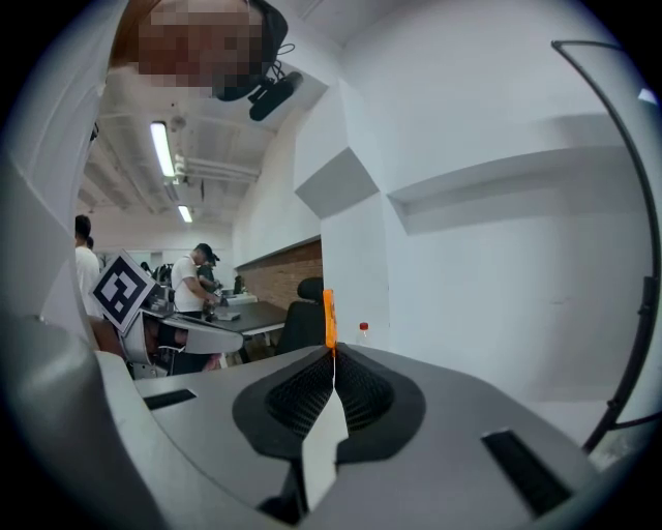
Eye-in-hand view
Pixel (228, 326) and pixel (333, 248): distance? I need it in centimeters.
110.7 centimeters
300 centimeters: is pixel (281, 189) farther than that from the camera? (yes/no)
no
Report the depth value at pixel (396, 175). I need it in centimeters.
51.1 centimeters
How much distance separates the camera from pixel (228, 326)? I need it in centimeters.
110.0 centimeters
